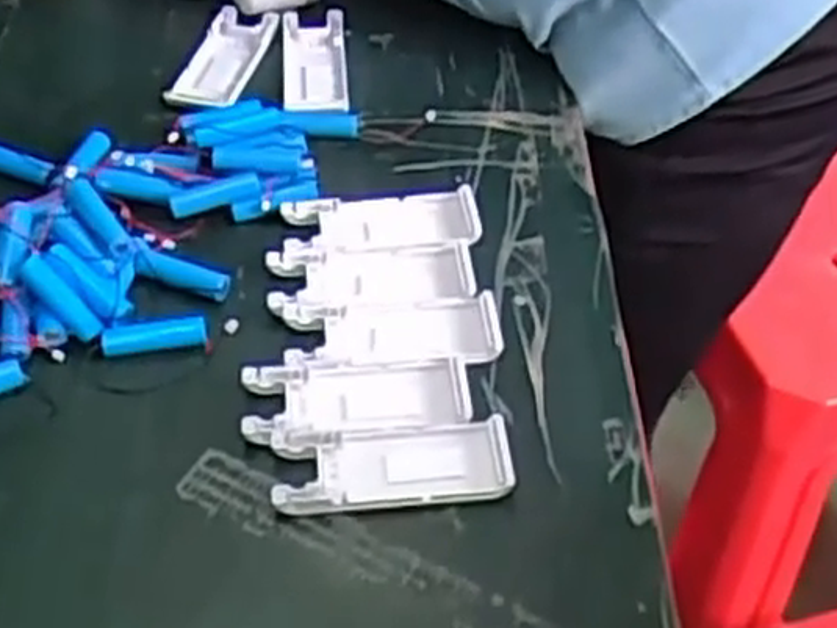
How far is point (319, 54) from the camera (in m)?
0.719
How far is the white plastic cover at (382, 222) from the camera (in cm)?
63.7
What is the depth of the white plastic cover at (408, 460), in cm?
52.1
